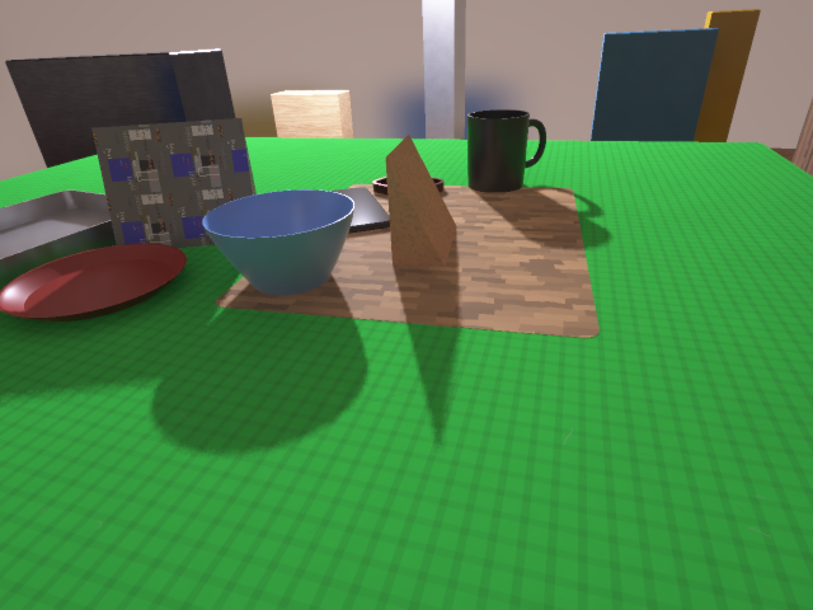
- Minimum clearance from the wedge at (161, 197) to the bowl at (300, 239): 0.066 meters
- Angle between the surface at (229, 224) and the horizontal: 69°
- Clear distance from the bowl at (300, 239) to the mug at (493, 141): 0.259 meters
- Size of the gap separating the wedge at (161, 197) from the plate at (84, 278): 0.019 meters
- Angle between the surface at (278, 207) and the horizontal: 69°
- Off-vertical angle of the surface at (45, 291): 89°
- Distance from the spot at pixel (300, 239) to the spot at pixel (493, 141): 0.356 meters
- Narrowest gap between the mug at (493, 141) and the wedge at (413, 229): 0.137 meters
